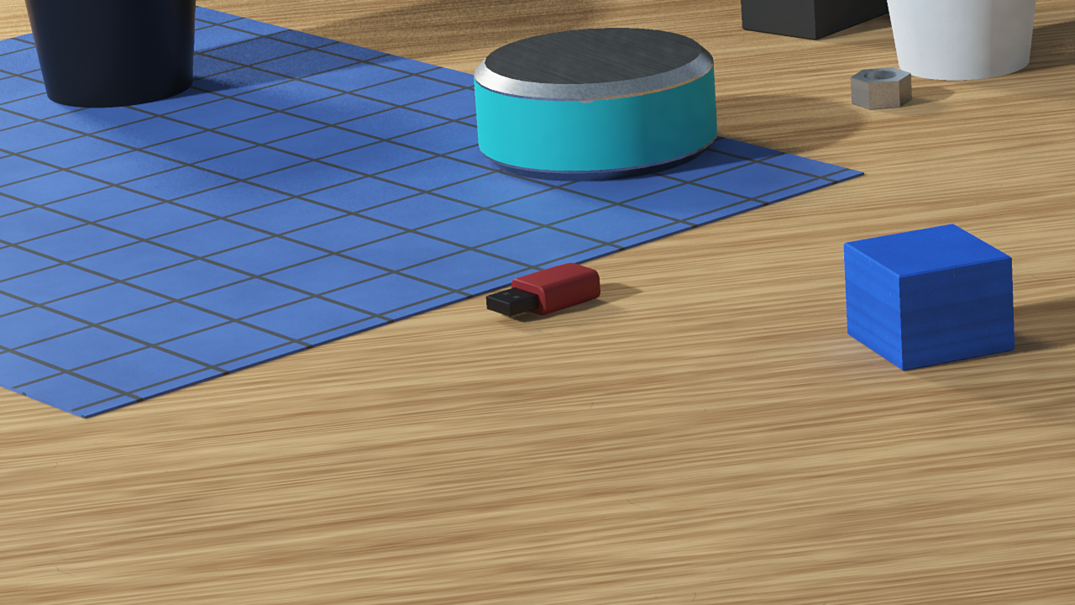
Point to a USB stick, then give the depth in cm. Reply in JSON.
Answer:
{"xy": [547, 291], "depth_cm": 136.7}

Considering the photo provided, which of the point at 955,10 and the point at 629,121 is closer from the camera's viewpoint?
the point at 629,121

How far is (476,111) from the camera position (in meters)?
1.54

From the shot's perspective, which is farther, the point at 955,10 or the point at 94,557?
the point at 955,10

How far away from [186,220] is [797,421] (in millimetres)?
311

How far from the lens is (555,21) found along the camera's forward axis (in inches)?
68.15

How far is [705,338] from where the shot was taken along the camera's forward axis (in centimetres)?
133.9

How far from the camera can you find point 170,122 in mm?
1618

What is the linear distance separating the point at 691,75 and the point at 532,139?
0.197ft

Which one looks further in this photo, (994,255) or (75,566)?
(994,255)

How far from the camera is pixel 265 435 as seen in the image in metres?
1.28

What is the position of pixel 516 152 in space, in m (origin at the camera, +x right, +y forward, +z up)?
(-0.007, 1.512, 0.052)

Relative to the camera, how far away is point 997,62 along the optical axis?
160.6cm

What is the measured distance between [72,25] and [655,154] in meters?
0.26

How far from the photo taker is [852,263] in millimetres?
1319

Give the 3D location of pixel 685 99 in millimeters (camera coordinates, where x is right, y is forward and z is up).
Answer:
(52, 1509, 71)

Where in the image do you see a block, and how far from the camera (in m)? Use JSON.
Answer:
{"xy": [929, 297], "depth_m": 1.293}

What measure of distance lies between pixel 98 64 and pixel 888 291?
444mm

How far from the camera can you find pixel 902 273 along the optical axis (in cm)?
128.9
